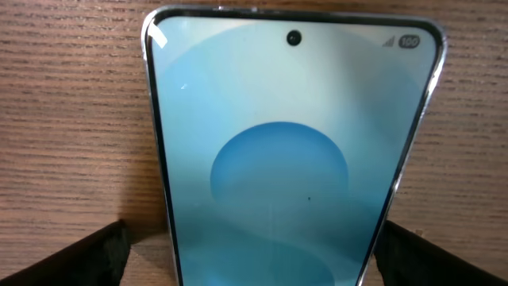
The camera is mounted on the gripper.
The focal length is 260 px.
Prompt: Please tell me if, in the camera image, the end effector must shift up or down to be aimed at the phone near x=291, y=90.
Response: Up

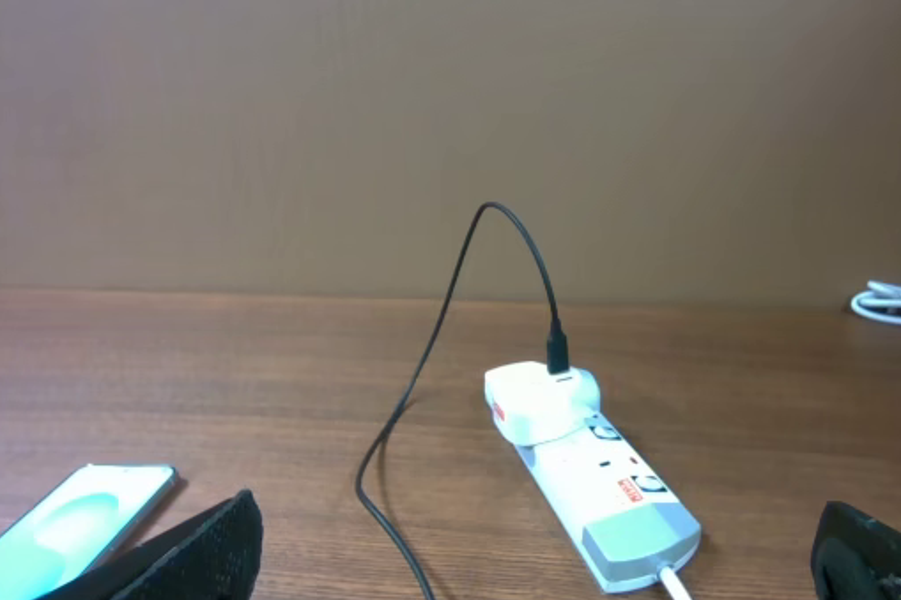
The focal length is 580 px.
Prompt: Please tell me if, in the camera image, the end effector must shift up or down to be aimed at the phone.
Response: Down

